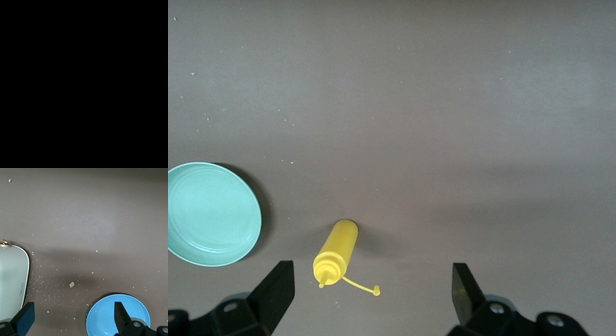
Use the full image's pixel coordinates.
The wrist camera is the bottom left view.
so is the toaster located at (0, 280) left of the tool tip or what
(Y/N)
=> Y.
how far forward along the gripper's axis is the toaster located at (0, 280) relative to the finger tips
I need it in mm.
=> Estimated 115 mm.
